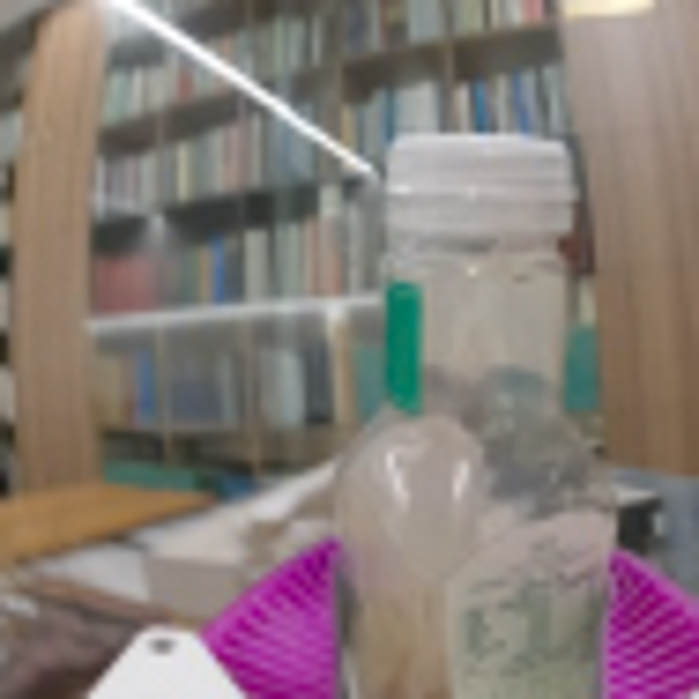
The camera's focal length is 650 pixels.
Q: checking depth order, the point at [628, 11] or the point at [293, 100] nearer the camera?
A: point at [628, 11]
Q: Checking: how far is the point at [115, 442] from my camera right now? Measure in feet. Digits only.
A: 9.6
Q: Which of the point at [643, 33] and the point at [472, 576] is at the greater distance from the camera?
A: point at [643, 33]
